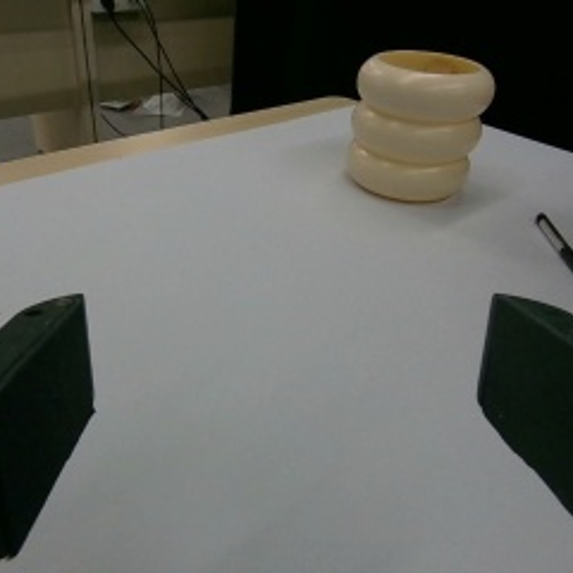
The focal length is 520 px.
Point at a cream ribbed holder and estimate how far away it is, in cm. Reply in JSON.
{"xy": [426, 89], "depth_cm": 36.7}
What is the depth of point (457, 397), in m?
0.253
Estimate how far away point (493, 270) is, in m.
0.348
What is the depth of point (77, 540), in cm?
18.5
